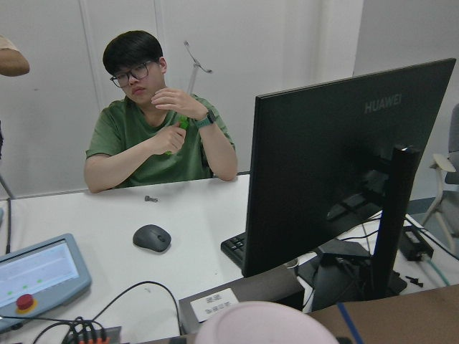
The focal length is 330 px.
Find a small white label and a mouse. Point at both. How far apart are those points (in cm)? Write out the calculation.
Small white label: at (206, 306), depth ≈ 59.7 cm
Mouse: at (150, 236), depth ≈ 84.1 cm
Difference in the image plane ≈ 17.5 cm
Depth difference = 84.1 - 59.7 = 24.4 cm
Total distance = sqrt(difference in the image plane^2 + depth difference^2) = sqrt(17.5^2 + 24.4^2) = 30.0 cm
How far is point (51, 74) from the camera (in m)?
2.023
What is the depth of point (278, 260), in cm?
58.7
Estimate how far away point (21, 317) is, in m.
0.620
